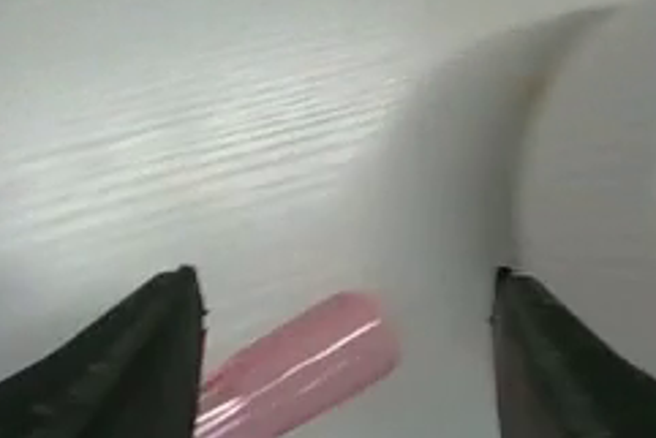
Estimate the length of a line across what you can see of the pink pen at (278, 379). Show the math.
True size ≈ 2.7 cm
Edge pixels: (256, 340), (303, 423)
Apparent size = √((303 - 256)² + (423 - 340)²) = 95 px
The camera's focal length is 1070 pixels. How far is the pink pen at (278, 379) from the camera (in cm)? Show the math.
Depth = focal length · true size / apparent size = 1070 · 2.7 / 95 = 30.4 cm
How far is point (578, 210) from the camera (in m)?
0.30
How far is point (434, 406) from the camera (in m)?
0.33
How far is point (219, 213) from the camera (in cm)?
30.5
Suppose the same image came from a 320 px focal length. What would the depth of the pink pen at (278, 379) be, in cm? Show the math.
Depth = focal length · true size / apparent size = 320 · 2.7 / 95 = 9.1 cm
